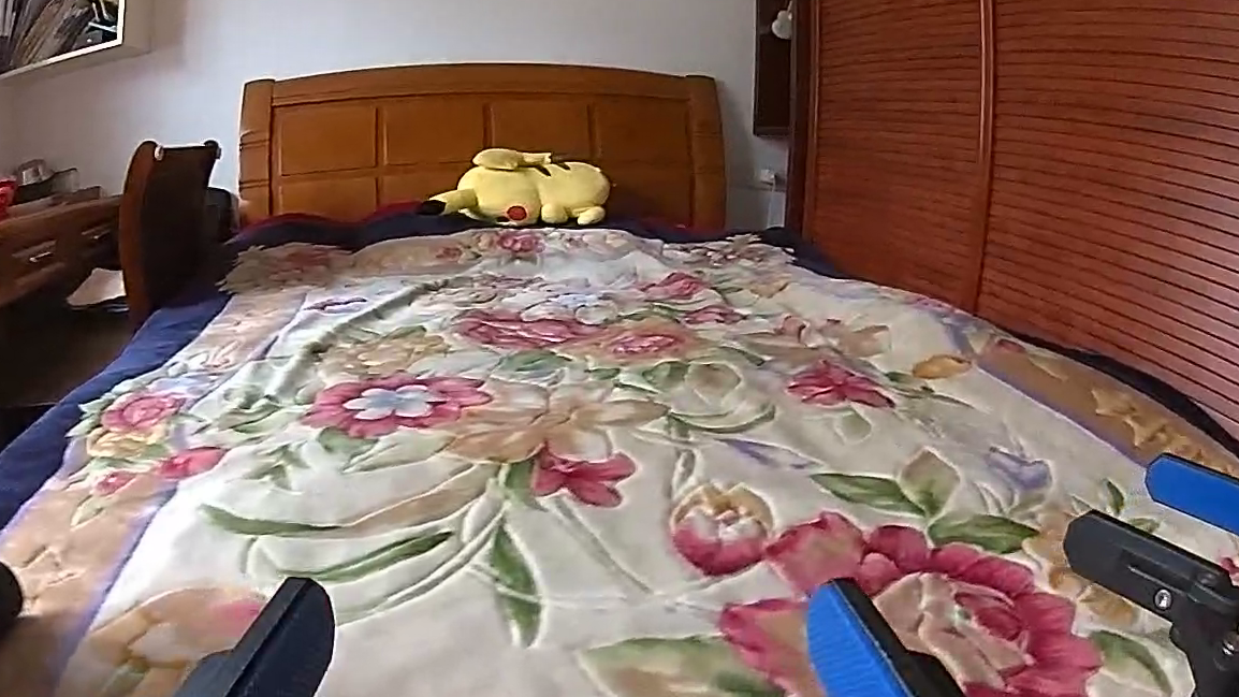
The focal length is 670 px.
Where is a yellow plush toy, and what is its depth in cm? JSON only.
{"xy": [510, 188], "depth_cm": 159.0}
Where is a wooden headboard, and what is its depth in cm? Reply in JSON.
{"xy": [349, 145], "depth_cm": 165.7}
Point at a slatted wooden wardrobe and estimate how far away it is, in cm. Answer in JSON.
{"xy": [1082, 111], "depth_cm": 74.1}
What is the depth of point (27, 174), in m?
1.398
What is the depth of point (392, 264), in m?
1.388
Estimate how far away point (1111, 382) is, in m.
0.643
